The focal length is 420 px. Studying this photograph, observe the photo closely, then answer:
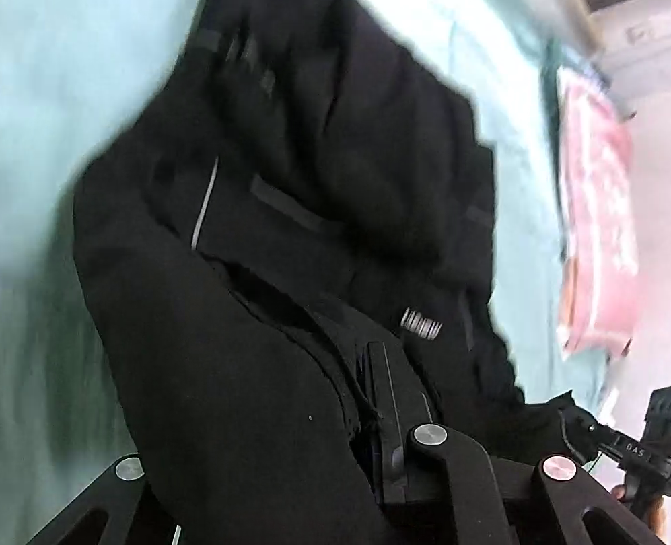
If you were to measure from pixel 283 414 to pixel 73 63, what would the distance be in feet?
0.81

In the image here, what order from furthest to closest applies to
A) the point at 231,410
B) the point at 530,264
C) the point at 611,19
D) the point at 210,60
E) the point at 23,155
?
the point at 611,19 → the point at 530,264 → the point at 210,60 → the point at 23,155 → the point at 231,410

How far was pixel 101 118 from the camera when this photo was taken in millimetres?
208

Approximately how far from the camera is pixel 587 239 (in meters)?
0.81

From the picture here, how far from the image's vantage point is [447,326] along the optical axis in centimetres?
44.3

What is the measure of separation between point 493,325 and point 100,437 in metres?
0.46

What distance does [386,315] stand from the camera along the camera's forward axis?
367 mm

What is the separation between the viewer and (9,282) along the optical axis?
0.16 m

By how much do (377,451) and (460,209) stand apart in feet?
1.49

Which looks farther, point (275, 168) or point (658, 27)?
point (658, 27)

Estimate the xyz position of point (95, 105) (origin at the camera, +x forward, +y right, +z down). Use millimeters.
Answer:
(205, -146, -97)

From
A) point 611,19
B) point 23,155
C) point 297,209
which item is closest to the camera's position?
point 23,155

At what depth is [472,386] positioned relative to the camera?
0.45m

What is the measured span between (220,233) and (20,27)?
19.5 centimetres

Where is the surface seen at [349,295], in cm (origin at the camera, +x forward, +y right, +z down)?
(33.3, 1.1, 1.8)

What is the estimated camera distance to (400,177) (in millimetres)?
330

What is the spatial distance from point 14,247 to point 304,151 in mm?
212

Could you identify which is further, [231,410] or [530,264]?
[530,264]

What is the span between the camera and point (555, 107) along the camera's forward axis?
35.87 inches

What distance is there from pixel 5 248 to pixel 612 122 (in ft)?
3.99

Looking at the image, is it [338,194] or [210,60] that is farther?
[338,194]

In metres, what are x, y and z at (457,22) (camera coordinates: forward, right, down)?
(0.649, 0.226, -0.463)

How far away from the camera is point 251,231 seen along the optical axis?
0.28m
